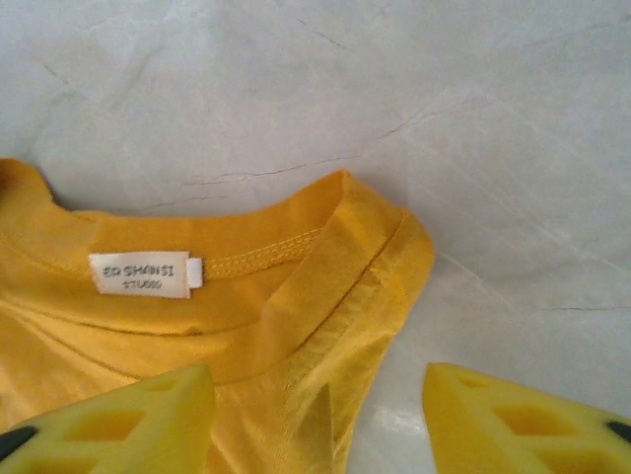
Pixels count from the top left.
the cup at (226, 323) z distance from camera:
Can't see any cup.
collar position in the image:
(258, 259)
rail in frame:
No.
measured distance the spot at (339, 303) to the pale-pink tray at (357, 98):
No pale-pink tray visible.
distance camera to the spot at (222, 220):
14.3 cm.
